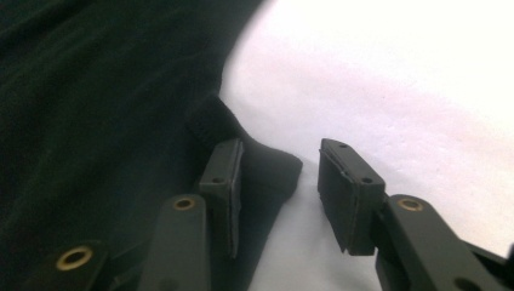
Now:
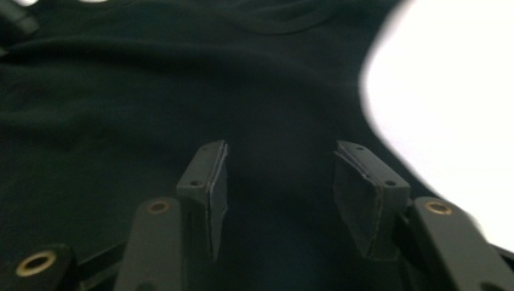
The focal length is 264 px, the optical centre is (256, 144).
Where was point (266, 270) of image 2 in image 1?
out of view
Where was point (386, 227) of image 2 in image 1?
on the gripper
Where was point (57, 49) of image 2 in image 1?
out of view
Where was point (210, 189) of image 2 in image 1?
on the gripper
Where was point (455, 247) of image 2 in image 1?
on the gripper
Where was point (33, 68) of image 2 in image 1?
out of view
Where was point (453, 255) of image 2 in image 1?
on the gripper
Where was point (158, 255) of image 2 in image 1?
on the gripper
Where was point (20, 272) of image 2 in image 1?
on the gripper
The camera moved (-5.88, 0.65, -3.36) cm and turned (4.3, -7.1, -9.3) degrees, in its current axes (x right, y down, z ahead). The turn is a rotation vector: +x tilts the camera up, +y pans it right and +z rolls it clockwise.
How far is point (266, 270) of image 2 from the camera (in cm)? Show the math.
Match in image 1: out of view, so can't triangulate
Depth: about 10.4 cm
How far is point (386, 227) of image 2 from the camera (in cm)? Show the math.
Match in image 1: it moves with the camera, so can't triangulate
Depth: about 7.2 cm
